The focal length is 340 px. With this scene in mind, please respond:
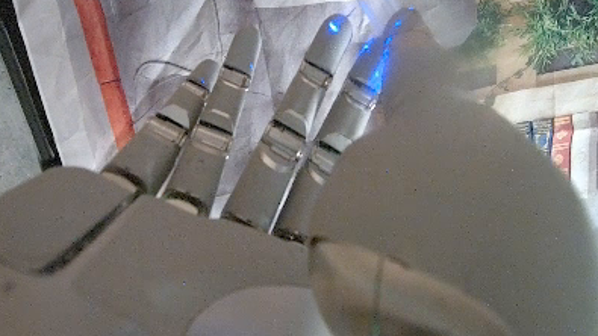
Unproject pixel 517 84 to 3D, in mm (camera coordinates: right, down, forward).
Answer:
(351, -130, 584)

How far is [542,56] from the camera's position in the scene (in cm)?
57.8

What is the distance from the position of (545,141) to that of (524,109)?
6.7cm

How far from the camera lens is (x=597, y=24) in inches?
22.63

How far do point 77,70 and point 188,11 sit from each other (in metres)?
0.21

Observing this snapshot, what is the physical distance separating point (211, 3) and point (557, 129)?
609 mm

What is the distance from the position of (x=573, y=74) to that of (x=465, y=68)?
0.605 feet

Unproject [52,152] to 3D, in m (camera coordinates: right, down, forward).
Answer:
(-0.439, -0.026, 0.558)

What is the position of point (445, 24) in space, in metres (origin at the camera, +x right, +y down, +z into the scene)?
(0.228, -0.211, 0.546)

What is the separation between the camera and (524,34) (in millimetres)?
559

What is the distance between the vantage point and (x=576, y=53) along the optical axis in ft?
1.92

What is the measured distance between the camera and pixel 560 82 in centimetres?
59.5

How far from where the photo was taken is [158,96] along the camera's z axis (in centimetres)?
54.4

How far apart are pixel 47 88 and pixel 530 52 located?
2.584 ft

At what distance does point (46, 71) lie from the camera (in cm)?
50.6

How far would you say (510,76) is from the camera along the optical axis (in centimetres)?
57.8

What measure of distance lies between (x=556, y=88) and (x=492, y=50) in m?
0.13

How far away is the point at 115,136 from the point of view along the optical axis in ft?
1.81
